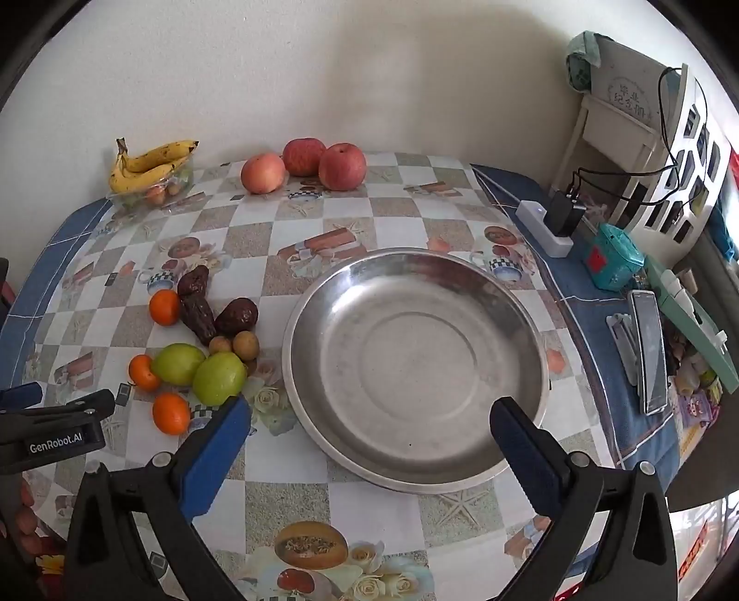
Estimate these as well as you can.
**Which one's nearer, point 369,400 or point 468,154?**
point 369,400

**Range to point 306,79?**
37.3 cm

**How far does the camera sit from point 424,419?**
22.2 cm

**Can you tell how far point 417,118 is from the camera?**
45.6 cm

**Looking at this photo, what's the depth of point 601,413?**
21.9 cm

